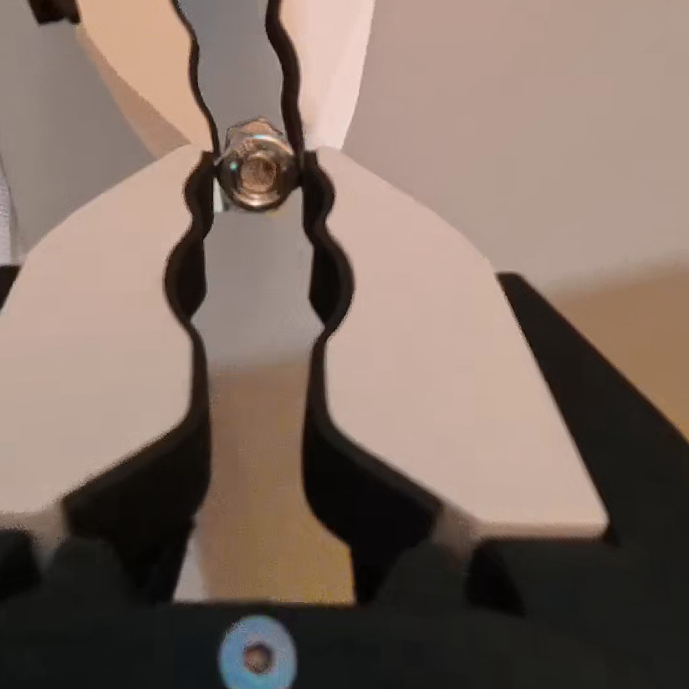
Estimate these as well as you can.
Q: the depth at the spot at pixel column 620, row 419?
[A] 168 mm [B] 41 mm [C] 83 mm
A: C
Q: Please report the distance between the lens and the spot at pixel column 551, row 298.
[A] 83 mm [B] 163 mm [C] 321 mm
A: C
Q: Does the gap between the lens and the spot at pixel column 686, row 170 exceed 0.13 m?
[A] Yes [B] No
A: A
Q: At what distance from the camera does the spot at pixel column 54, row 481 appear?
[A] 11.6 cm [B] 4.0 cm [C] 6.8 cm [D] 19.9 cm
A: C
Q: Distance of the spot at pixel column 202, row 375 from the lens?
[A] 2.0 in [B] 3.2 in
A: B
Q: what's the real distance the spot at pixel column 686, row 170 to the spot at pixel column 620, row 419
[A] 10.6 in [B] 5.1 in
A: A
